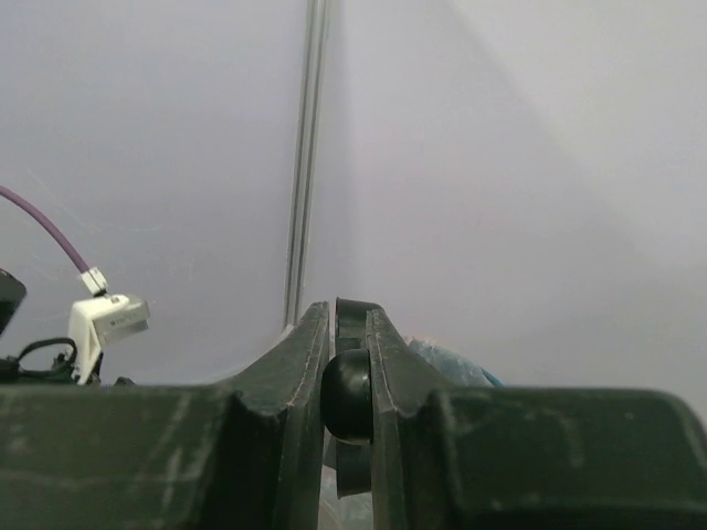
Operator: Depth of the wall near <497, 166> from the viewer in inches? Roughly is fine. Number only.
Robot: 24
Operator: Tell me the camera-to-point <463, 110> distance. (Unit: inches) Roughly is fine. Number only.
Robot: 25
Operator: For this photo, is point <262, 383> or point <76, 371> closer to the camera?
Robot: point <262, 383>
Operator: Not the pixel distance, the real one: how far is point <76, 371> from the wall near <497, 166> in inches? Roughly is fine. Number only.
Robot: 21
